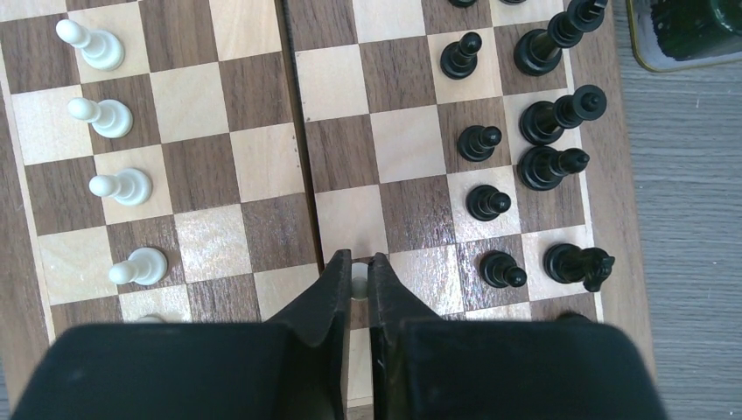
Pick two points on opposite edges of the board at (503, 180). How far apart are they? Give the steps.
Real span ≈ 14.1 cm
Edges: (316, 202), (629, 166)
Span in the image = sqrt((629 - 316)^2 + (202 - 166)^2) = 315 px
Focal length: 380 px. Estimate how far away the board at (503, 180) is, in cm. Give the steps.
Distance = focal length * real span / span in the image = 380 * 14.1 / 315 = 17.0 cm
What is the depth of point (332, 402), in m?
0.063
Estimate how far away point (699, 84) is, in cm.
19.4
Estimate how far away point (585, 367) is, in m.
0.031
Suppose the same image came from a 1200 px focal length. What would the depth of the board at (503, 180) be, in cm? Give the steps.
Distance = focal length * real span / span in the image = 1200 * 14.1 / 315 = 53.7 cm
